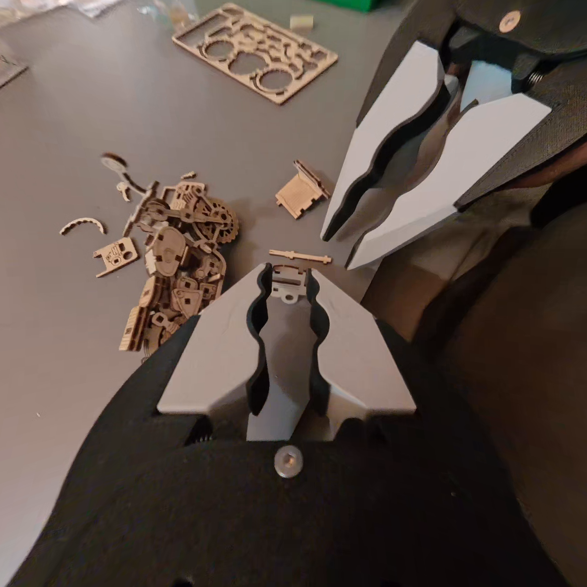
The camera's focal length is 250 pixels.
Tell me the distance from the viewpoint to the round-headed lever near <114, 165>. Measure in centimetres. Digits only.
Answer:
10.7
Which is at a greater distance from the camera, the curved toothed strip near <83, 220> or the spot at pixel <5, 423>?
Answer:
curved toothed strip near <83, 220>
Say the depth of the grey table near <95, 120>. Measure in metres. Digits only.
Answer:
0.238
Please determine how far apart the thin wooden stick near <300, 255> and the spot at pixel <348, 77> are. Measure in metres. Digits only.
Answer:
0.205
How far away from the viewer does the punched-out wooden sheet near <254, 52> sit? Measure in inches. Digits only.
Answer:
10.2
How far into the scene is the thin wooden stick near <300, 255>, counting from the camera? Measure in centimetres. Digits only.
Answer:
17.9
